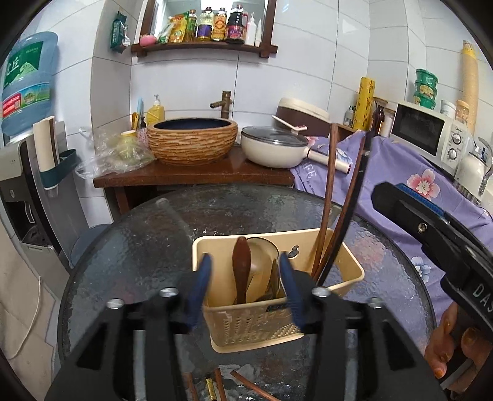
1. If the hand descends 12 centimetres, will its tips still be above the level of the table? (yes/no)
yes
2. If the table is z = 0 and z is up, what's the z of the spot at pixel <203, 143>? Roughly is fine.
Its height is 10 centimetres.
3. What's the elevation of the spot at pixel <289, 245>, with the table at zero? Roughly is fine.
It's 14 centimetres up.
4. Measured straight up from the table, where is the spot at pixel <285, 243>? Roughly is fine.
It's 14 centimetres up.
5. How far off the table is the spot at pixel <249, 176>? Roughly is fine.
It's 0 centimetres up.
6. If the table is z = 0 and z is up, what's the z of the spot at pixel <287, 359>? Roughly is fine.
Its height is 0 centimetres.
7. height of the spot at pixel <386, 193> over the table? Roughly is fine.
Its height is 24 centimetres.
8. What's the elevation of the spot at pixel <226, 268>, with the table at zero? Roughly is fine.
It's 12 centimetres up.
